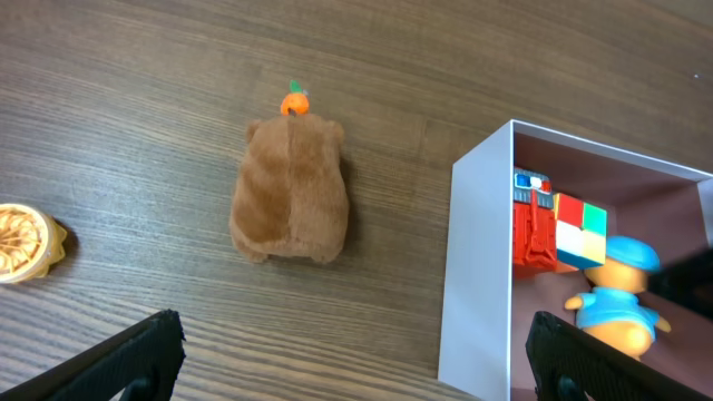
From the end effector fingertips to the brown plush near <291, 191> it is 5.2 inches.
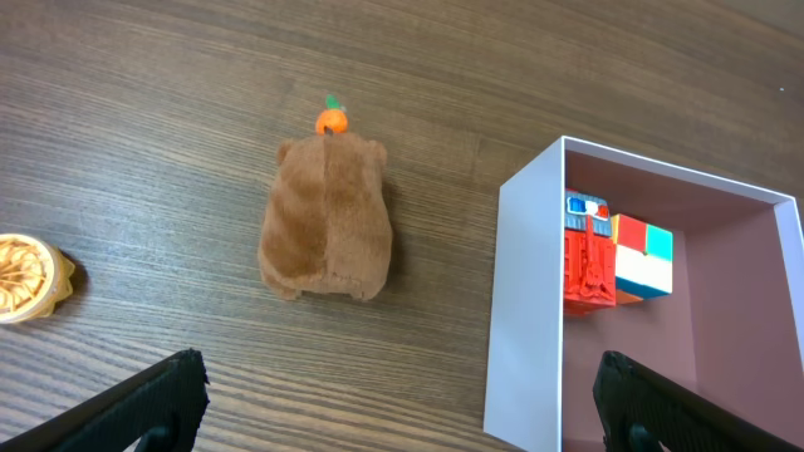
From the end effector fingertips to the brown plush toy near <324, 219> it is 5.2 inches.
